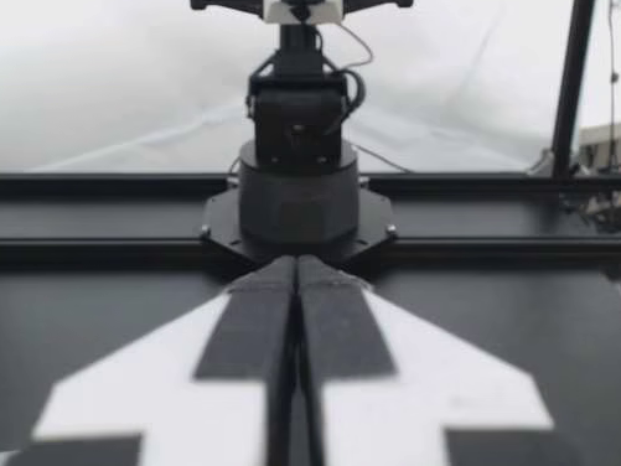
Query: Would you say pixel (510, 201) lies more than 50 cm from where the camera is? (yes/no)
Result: yes
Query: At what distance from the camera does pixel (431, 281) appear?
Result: approximately 75.5 cm
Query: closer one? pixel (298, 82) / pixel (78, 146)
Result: pixel (298, 82)
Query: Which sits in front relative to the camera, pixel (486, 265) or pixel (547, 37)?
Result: pixel (486, 265)
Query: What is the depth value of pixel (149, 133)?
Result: approximately 104.3 cm
